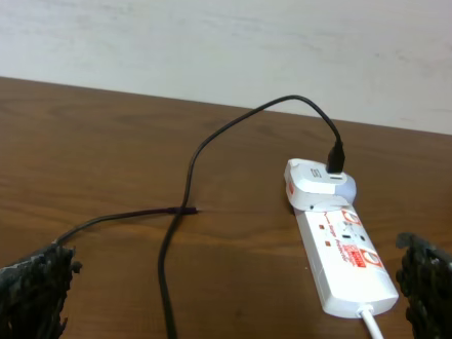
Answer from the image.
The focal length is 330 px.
<question>Estimate the straight-line distance from the gripper tips to the white adapter at (358, 293). I need it in inches. A rough figure will do.</question>
<answer>8 inches</answer>
